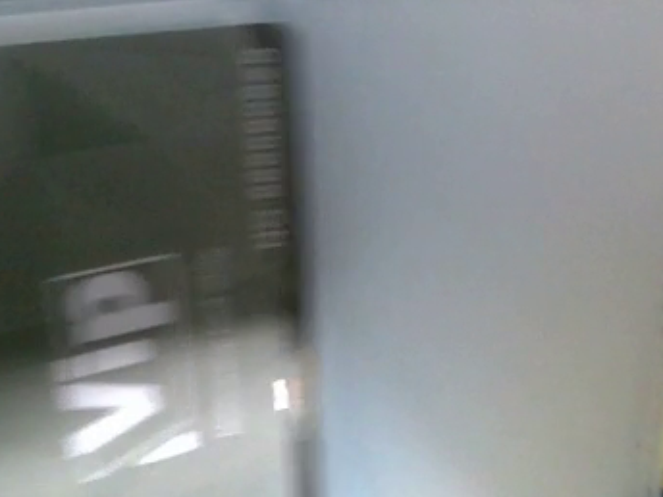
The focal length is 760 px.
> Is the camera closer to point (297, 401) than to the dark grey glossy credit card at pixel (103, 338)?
no
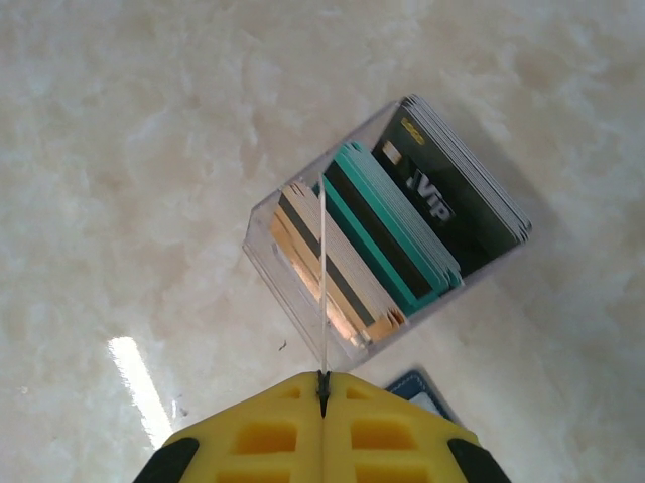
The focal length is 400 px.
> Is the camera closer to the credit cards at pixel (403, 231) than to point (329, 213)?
yes
